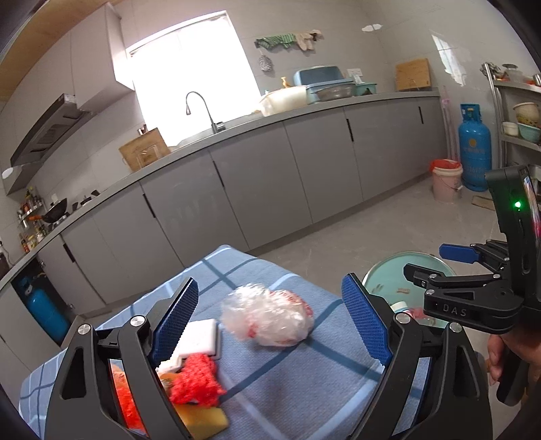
Would you say the surface at column 275, row 112 is behind the surface at column 288, row 212, depth-wise, from the camera's view?
[a] No [b] Yes
a
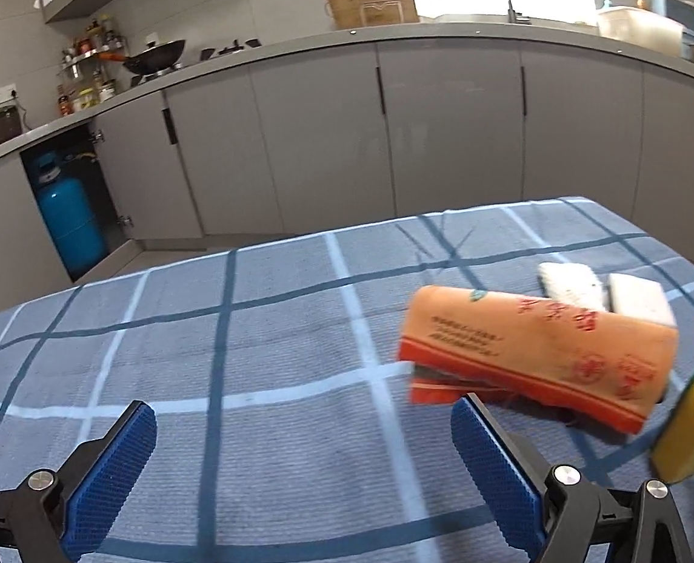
Would you say the surface at column 234, row 0 is behind the surface at column 494, row 238, depth-wise, from the camera's view?
[a] Yes [b] No
a
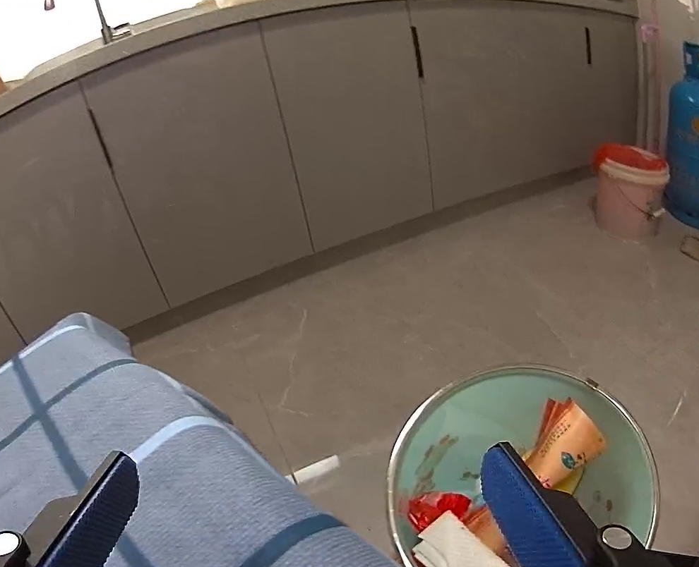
Would you say the surface at column 78, row 367 is behind the surface at column 229, row 1, depth-wise, from the camera's view?
[a] Yes [b] No
b
